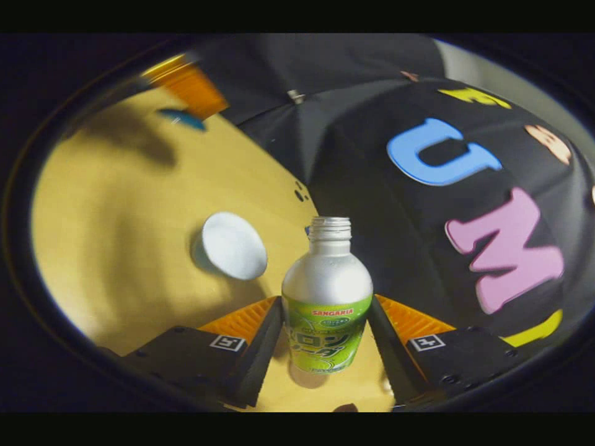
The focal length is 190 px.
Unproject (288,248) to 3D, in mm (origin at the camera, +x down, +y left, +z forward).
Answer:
(54, 17, 348)

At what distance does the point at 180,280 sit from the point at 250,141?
0.526 m

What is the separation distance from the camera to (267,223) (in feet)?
1.101

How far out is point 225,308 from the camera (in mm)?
154

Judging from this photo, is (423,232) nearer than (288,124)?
Yes

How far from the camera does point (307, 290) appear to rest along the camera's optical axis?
107 mm

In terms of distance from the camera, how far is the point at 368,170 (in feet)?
1.856

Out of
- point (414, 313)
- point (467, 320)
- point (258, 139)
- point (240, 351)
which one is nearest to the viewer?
point (240, 351)

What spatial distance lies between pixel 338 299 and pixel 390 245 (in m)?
0.442

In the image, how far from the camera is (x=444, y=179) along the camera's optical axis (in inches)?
15.73

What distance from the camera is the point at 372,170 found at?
0.558 metres

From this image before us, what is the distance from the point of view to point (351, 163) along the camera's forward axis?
612mm

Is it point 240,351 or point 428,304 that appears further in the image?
point 428,304

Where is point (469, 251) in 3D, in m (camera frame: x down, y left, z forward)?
(0.074, -0.440, 0.319)

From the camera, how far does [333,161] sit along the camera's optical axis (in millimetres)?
662

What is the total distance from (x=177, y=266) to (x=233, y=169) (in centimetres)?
25.0

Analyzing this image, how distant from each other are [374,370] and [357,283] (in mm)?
464

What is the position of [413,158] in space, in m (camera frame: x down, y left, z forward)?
(-0.243, -0.348, 0.468)

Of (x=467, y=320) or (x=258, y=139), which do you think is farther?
(x=258, y=139)

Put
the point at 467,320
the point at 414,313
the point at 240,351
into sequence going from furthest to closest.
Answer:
1. the point at 467,320
2. the point at 414,313
3. the point at 240,351

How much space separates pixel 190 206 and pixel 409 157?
589 millimetres

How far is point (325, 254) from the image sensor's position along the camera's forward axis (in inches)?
4.69

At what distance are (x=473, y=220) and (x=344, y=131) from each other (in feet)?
1.892
